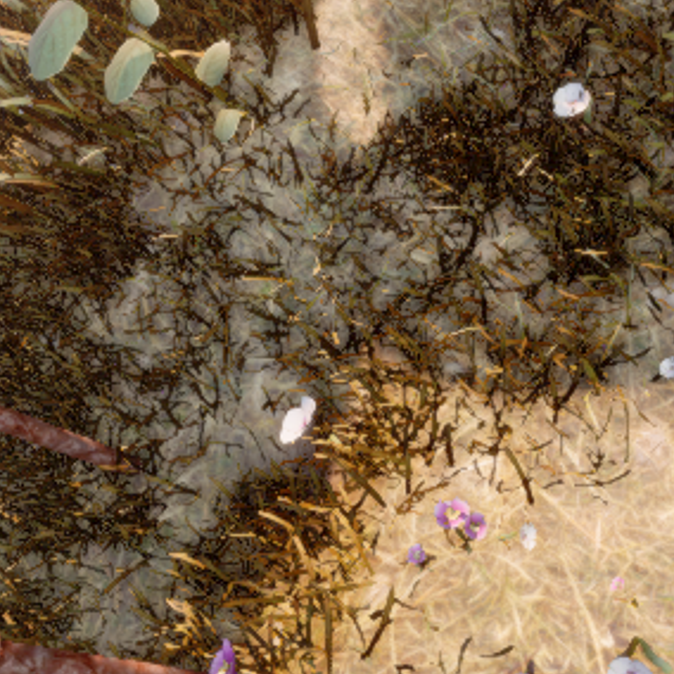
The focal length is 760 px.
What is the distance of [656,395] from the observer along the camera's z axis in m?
4.00

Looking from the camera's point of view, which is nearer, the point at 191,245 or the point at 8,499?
the point at 191,245

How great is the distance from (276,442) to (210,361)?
33.9 inches

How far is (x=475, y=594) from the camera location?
12.7 feet

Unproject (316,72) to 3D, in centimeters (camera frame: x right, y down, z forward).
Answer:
(-14, -196, 552)

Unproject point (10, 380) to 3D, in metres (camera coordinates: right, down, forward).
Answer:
(-2.75, 0.35, 6.69)

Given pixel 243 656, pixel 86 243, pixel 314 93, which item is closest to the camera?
pixel 243 656

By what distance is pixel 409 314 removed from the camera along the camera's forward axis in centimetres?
515

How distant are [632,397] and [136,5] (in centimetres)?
339

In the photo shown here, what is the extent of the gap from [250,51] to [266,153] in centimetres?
100

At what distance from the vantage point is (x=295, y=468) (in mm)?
5362

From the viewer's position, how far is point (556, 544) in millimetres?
3914

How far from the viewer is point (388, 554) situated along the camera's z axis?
4218 mm

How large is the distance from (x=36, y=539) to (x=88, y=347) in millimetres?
1542

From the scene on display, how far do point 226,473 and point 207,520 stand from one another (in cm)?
40

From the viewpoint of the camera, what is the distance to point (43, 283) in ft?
22.1

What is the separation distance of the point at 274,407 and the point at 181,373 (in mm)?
1090

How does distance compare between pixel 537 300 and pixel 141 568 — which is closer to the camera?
pixel 537 300

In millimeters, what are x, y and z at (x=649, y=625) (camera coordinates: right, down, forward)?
(1416, 1292, 3412)

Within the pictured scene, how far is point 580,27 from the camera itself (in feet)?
16.8

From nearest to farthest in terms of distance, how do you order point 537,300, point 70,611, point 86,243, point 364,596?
point 364,596 < point 537,300 < point 70,611 < point 86,243

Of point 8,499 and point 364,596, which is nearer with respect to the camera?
point 364,596

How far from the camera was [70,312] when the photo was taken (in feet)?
21.6
